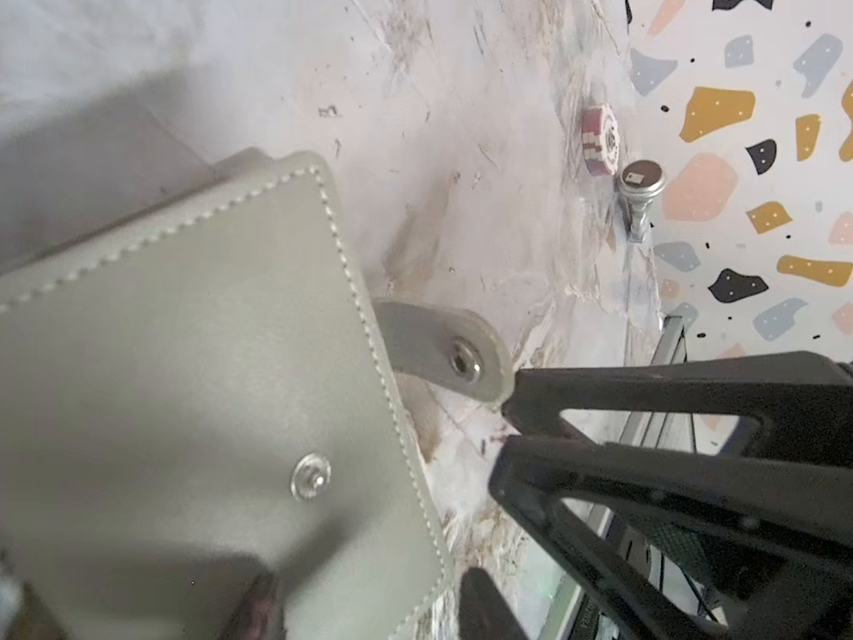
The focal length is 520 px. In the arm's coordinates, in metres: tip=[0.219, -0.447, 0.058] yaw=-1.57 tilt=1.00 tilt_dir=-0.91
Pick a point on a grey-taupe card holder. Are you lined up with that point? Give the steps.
Grey-taupe card holder: at (120, 386)
Spot straight below the gripper: (324, 580)
Offset right in the picture ≈ -0.040 m
Offset up in the picture ≈ 0.038 m
Picture right, in the arm's axes = (cos(yaw), sin(yaw)) = (cos(-1.57), sin(-1.57)) = (0.001, -1.000)
Picture up, in the arm's axes = (-sin(yaw), cos(yaw)) = (1.000, 0.001)
Move = offset right × picture right + offset up × picture up = -0.040 × (0.001, -1.000) + 0.038 × (1.000, 0.001) = (0.038, 0.040) m
New position = tip + move = (0.219, -0.447) + (0.038, 0.040) = (0.257, -0.407) m
Distance to move = √(0.038² + 0.040²) = 0.055 m
Lined up (within 0.02 m)? 0.055 ≥ 0.02, so no
